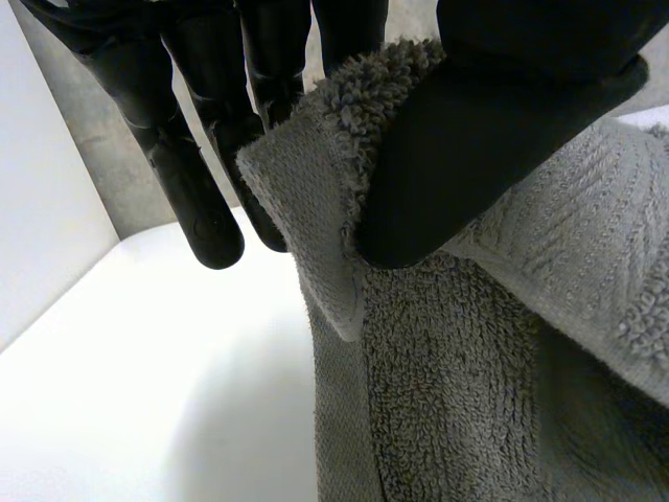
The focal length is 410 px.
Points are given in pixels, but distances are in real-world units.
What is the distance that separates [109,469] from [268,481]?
8.4cm

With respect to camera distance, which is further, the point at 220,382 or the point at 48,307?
the point at 48,307

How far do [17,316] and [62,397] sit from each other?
6.57 inches

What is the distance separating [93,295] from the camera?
406mm

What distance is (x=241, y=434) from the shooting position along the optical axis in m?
0.190

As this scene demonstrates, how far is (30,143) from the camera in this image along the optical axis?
1.475 feet

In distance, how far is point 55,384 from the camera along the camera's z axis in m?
0.272

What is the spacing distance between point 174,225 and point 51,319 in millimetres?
235

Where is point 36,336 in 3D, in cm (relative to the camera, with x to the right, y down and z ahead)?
(-26.0, 7.1, 35.3)

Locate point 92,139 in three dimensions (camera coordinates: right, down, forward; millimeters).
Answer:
(-329, -156, 551)

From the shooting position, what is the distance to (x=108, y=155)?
56.1 centimetres

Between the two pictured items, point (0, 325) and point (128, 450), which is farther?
point (0, 325)

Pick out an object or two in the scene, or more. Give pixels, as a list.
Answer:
- grey towel (448, 387)

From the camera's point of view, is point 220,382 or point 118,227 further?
point 118,227

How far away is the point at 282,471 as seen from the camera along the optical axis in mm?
166

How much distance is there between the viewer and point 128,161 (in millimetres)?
566

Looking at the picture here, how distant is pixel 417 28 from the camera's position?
53.5cm
